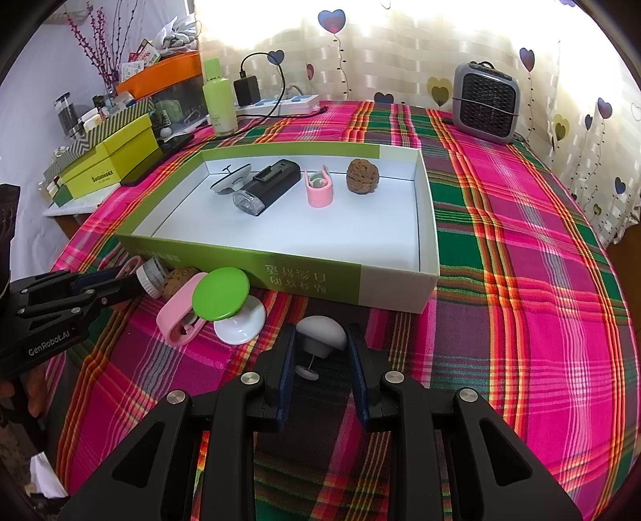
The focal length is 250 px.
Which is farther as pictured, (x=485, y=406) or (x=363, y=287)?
(x=363, y=287)

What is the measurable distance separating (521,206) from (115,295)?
0.370 m

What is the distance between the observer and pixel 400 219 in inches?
7.10

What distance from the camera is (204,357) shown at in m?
0.125

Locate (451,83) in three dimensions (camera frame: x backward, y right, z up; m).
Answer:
(-0.369, 0.294, 0.409)

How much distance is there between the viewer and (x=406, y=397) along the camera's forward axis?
0.066 m

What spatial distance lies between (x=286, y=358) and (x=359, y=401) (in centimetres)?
3.2

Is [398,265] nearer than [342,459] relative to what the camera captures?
No

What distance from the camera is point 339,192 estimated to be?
208mm

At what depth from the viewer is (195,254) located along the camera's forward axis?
0.140 metres

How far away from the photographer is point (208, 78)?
29.3 centimetres

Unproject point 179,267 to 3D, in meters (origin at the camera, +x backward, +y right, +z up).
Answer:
(-0.146, -0.093, 0.001)

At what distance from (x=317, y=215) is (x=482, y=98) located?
0.350 meters

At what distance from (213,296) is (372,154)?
0.179 m

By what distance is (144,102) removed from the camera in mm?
359

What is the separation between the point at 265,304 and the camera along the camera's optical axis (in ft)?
0.477

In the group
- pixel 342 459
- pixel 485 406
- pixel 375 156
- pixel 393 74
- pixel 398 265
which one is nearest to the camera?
pixel 485 406

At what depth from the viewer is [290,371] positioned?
9.0 cm

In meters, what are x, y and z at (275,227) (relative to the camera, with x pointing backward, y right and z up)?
(-0.188, -0.034, 0.033)

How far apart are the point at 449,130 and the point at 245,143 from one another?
330 mm

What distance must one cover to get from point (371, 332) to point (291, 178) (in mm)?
155

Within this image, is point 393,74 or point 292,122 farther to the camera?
point 393,74

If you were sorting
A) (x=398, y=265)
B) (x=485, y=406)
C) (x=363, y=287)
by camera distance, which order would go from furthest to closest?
1. (x=398, y=265)
2. (x=363, y=287)
3. (x=485, y=406)
